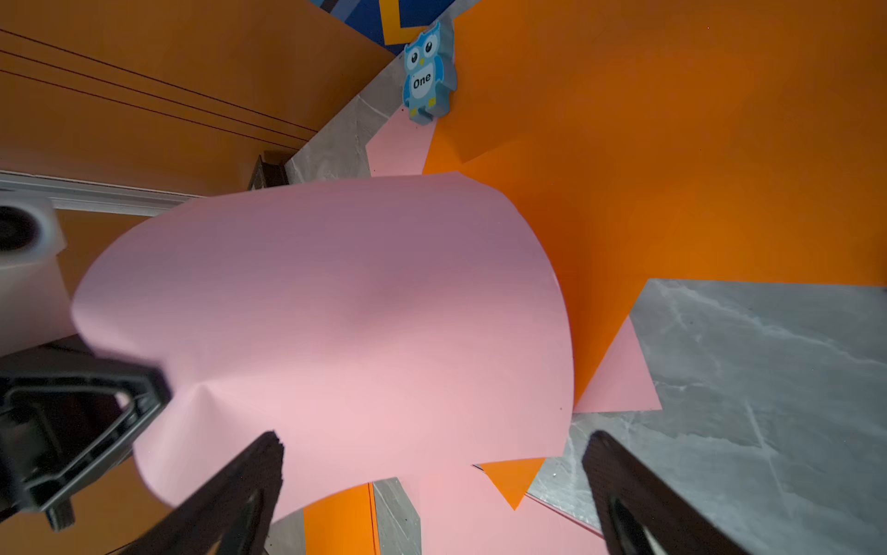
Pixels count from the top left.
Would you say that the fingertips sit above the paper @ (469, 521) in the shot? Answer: yes
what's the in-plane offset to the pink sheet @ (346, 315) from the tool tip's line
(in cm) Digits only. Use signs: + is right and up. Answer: -4.0, +0.9
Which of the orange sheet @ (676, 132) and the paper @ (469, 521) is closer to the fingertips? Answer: orange sheet
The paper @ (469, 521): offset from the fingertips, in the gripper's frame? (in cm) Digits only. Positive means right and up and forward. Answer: +3.0, -21.6, +9.0
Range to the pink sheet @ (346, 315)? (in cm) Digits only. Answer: 13.9
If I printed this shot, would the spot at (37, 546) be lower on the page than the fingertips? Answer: yes
